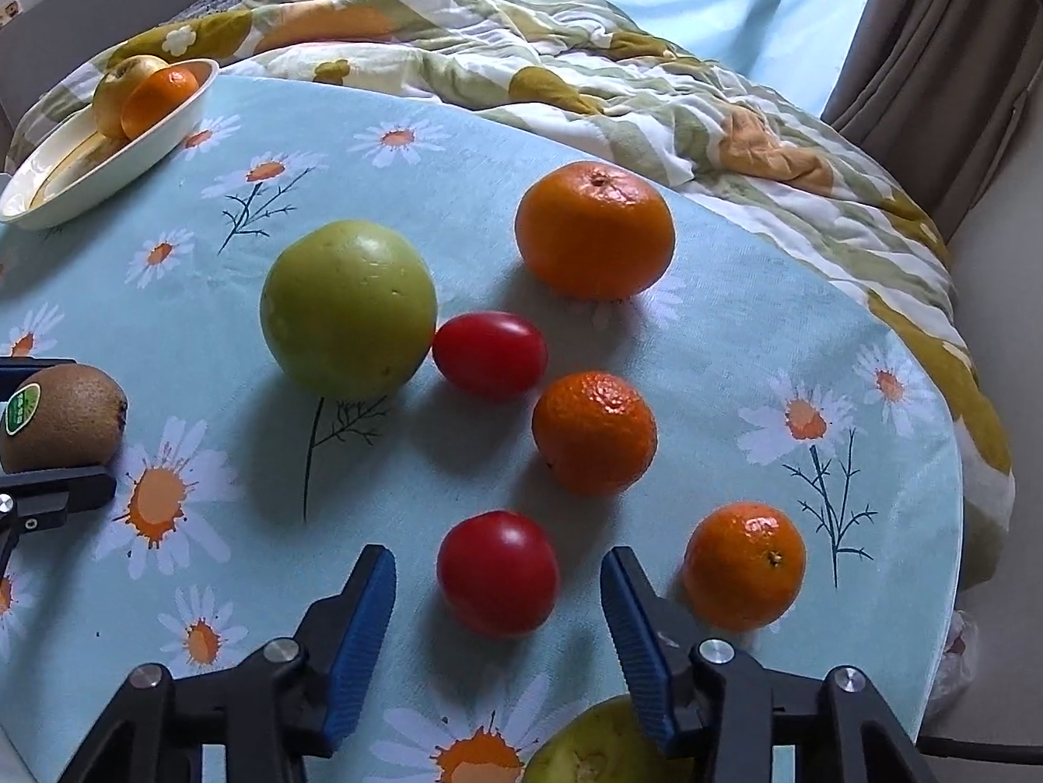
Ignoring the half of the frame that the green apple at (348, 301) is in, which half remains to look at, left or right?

right

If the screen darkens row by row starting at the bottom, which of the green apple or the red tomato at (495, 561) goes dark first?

the red tomato

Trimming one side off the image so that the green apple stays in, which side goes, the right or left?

right

